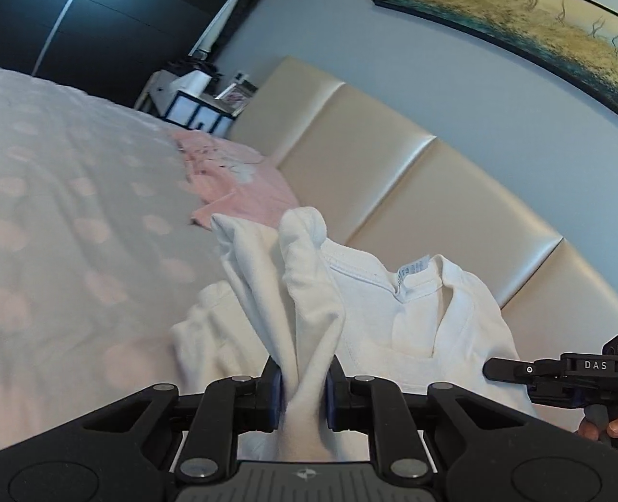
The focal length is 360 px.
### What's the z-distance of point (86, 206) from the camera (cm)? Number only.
59.1

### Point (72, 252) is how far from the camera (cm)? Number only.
47.6

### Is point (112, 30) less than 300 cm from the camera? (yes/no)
yes

